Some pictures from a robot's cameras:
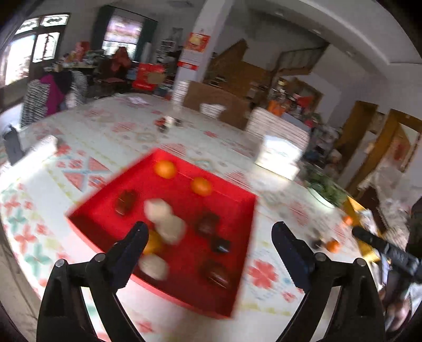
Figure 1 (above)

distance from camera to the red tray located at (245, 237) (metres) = 0.248
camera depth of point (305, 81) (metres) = 3.480
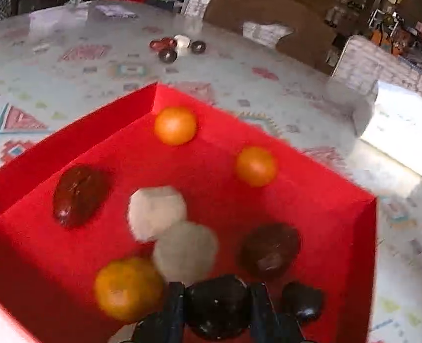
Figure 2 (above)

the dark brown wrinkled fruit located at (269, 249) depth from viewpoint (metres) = 0.176
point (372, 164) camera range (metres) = 0.374
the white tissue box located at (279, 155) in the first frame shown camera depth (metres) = 0.474
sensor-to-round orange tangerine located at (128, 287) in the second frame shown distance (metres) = 0.130
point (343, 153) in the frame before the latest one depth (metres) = 2.743
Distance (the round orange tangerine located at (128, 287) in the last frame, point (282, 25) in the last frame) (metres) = 0.908
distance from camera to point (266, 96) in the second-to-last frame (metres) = 2.619
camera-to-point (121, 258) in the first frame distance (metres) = 0.067
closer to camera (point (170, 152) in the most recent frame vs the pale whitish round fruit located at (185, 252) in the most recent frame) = pale whitish round fruit located at (185, 252) in the most recent frame
